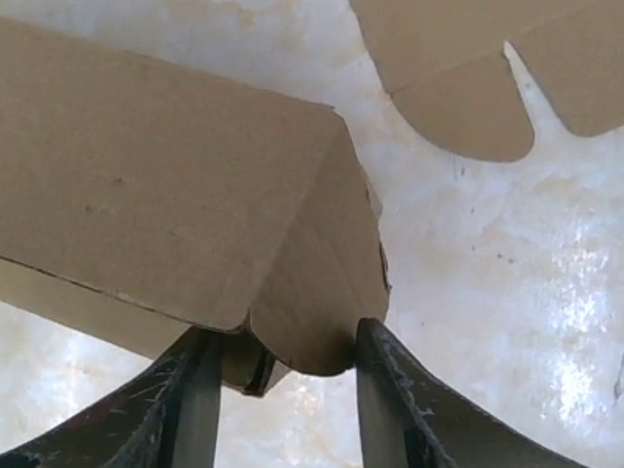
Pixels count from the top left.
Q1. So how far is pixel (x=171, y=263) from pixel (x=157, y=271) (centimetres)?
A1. 0.3 cm

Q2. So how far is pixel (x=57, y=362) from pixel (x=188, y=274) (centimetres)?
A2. 25.9 cm

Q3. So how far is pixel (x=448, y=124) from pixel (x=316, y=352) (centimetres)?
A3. 20.1 cm

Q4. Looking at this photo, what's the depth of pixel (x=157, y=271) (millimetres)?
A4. 124 mm

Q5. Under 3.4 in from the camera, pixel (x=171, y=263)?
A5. no

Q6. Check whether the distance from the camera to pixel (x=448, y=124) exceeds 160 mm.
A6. yes

